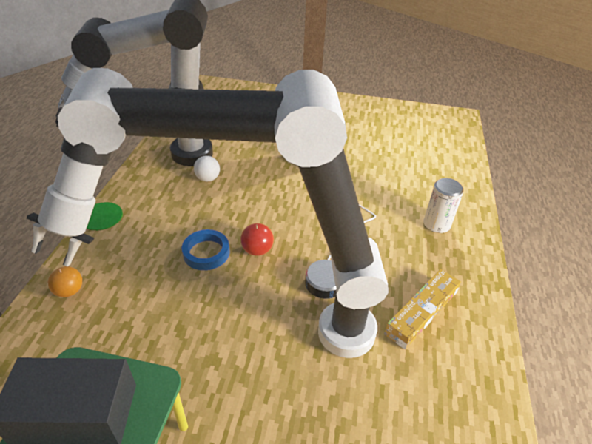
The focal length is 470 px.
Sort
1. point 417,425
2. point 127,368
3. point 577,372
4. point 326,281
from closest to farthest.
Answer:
point 127,368 → point 417,425 → point 326,281 → point 577,372

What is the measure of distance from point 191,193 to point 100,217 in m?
0.225

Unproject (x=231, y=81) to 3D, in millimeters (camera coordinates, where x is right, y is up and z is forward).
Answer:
(-227, 496, 1669)

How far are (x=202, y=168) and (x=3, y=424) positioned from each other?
759mm

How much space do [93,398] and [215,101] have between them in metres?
0.391

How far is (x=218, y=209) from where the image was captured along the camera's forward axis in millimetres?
1173

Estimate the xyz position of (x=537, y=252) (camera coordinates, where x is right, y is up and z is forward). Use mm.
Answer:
(1073, -136, 2094)

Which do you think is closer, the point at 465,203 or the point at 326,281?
the point at 326,281

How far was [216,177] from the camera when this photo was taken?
4.064ft

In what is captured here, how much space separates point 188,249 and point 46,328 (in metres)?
0.311

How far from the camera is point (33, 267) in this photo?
1.932 meters

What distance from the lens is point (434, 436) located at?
77.9cm

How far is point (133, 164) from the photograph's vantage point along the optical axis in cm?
129.4

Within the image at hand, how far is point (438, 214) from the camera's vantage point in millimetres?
1096

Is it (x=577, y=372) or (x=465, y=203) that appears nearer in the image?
(x=465, y=203)

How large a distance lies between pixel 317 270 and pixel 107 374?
1.623 feet

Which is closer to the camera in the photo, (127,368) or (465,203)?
(127,368)

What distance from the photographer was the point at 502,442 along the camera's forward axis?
2.547 feet

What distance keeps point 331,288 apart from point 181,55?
644mm

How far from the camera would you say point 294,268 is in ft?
3.407

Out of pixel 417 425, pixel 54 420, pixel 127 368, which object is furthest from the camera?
pixel 417 425

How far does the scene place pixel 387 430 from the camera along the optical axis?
2.573 ft

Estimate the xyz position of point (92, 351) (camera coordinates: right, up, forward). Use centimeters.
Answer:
(-29.9, -19.1, 69.4)
